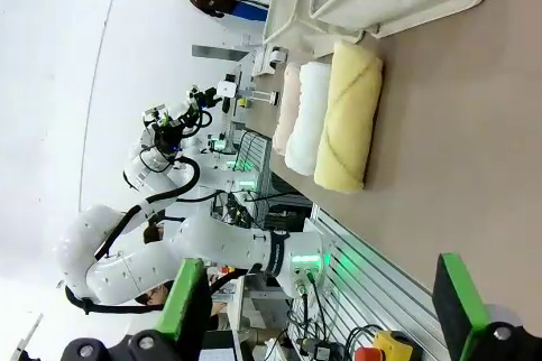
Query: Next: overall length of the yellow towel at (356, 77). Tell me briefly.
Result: About 215 millimeters.
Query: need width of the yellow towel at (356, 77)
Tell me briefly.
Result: Somewhere near 70 millimeters.
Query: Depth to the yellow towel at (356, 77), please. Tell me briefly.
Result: Somewhere near 577 millimeters.
